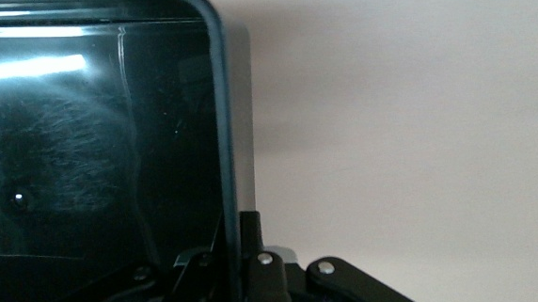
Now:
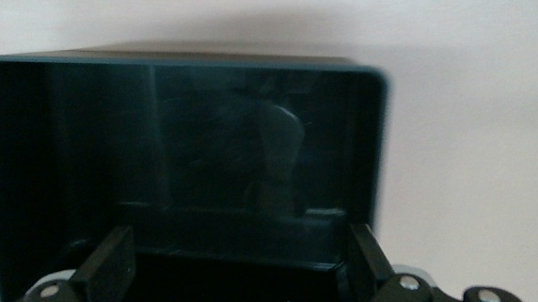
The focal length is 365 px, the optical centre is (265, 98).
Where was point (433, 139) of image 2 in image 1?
[467, 91]
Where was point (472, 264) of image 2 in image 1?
[518, 227]
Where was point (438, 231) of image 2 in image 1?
[478, 194]
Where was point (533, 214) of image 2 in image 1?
out of view
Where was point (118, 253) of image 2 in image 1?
on the gripper
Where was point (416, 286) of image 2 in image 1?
on the gripper
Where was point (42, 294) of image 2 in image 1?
on the gripper
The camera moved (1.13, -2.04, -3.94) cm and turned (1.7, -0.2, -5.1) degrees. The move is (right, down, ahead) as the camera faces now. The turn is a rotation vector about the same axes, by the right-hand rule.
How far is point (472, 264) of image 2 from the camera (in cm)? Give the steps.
In image 1: (518, 227)
Lens distortion: small
With the camera's turn undone = (518, 227) rotated by (-1.7, 0.2, 5.1) degrees = (510, 262)
Disparity in x = 510 - 472 = 38 px
Pixels from centre = 510 - 265 = 245 px
Depth = (focal length * move right - pixels from centre * move ahead) / disparity = (365 * 1.13 - 245 * (-3.94)) / 38 = (412.45 - (-965.3)) / 38 = 1377.75 / 38 = 36.3 cm
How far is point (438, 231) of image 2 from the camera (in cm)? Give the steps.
In image 1: (478, 194)
Lens distortion: small
With the camera's turn undone = (478, 194) rotated by (-1.7, 0.2, 5.1) degrees = (472, 225)
Disparity in x = 472 - 438 = 34 px
Pixels from centre = 472 - 265 = 207 px
Depth = (focal length * move right - pixels from centre * move ahead) / disparity = (365 * 1.13 - 207 * (-3.94)) / 34 = (412.45 - (-815.58)) / 34 = 1228.03 / 34 = 36.1 cm
